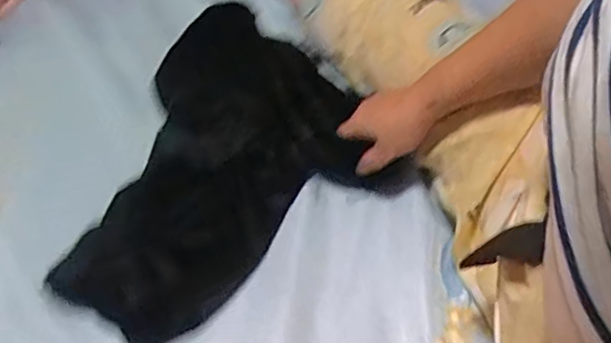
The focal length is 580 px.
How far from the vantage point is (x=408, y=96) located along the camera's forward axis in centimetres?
58.2

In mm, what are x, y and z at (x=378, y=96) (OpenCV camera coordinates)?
(78, -80, 621)

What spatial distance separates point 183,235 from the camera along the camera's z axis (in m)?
0.645

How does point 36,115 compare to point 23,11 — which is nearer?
point 23,11

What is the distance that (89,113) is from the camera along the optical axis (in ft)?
3.373

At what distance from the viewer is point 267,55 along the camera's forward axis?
0.762 m

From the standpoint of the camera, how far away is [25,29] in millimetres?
805

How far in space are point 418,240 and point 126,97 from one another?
698 mm

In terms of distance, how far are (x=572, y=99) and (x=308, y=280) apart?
384mm

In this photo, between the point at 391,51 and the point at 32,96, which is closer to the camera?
the point at 391,51

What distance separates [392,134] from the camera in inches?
23.35

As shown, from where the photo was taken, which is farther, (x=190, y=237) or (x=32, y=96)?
(x=32, y=96)

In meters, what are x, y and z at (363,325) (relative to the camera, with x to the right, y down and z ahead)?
(0.059, 0.159, 0.593)

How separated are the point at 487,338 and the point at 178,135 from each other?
16.36 inches

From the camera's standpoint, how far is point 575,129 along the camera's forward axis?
287 millimetres

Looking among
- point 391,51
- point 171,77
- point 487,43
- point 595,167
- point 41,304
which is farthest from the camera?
point 171,77

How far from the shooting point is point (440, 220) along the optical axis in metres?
0.629

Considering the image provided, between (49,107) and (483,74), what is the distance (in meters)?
0.706

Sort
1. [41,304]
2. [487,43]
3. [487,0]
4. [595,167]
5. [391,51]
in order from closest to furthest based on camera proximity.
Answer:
[595,167] → [487,43] → [41,304] → [391,51] → [487,0]

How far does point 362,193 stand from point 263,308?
0.173m

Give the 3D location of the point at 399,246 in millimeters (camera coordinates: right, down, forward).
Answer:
(102, 81, 630)

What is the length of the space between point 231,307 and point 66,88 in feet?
1.821

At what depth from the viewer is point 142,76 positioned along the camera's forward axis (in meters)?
1.129
